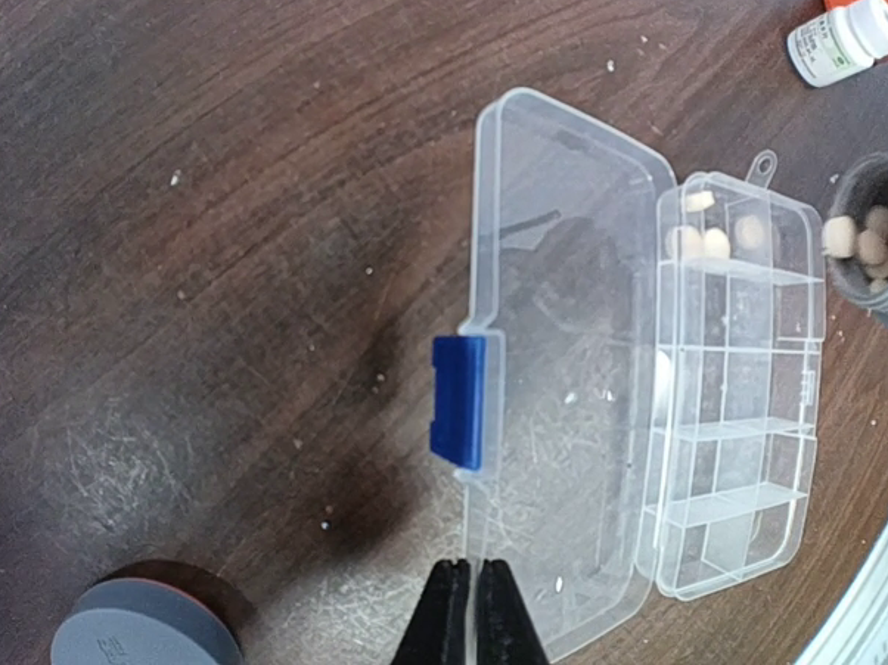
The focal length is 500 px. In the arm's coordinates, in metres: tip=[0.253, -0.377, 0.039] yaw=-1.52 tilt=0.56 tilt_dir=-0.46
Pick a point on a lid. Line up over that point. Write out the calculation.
Lid: at (562, 295)
Going straight down, the gripper lands at: (437, 535)
Offset right in the picture ≈ 0.031 m
Offset up in the picture ≈ 0.062 m
Picture right, in the arm's axes = (cos(yaw), sin(yaw)) = (cos(-1.52), sin(-1.52)) = (0.051, -0.999)
Picture up, in the arm's axes = (-sin(yaw), cos(yaw)) = (0.999, 0.051)
Move = offset right × picture right + offset up × picture up = 0.031 × (0.051, -0.999) + 0.062 × (0.999, 0.051) = (0.064, -0.028) m
Goal = tip + move = (0.253, -0.377) + (0.064, -0.028) = (0.317, -0.405) m
Distance to move = √(0.064² + (-0.028)²) = 0.070 m
Lined up already (within 0.02 m)? 0.070 ≥ 0.02, so no
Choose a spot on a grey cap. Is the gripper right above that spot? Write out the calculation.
Grey cap: at (126, 621)
Going straight down, the gripper lands at: (437, 535)
Offset right in the picture ≈ -0.079 m
Offset up in the picture ≈ -0.016 m
Picture right, in the arm's axes = (cos(yaw), sin(yaw)) = (cos(-1.52), sin(-1.52)) = (0.051, -0.999)
Picture up, in the arm's axes = (-sin(yaw), cos(yaw)) = (0.999, 0.051)
Move = offset right × picture right + offset up × picture up = -0.079 × (0.051, -0.999) + (-0.016) × (0.999, 0.051) = (-0.020, 0.078) m
Goal = tip + move = (0.253, -0.377) + (-0.020, 0.078) = (0.233, -0.299) m
Distance to move = √((-0.020)² + 0.078²) = 0.081 m
Lined up (within 0.02 m)? 0.081 ≥ 0.02, so no
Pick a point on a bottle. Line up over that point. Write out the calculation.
Bottle: at (834, 46)
Going straight down, the gripper lands at: (437, 535)
Offset right in the picture ≈ 0.157 m
Offset up in the picture ≈ 0.172 m
Picture right, in the arm's axes = (cos(yaw), sin(yaw)) = (cos(-1.52), sin(-1.52)) = (0.051, -0.999)
Picture up, in the arm's axes = (-sin(yaw), cos(yaw)) = (0.999, 0.051)
Move = offset right × picture right + offset up × picture up = 0.157 × (0.051, -0.999) + 0.172 × (0.999, 0.051) = (0.180, -0.148) m
Goal = tip + move = (0.253, -0.377) + (0.180, -0.148) = (0.433, -0.525) m
Distance to move = √(0.180² + (-0.148)²) = 0.233 m
Lined up already (within 0.02 m)? 0.233 ≥ 0.02, so no
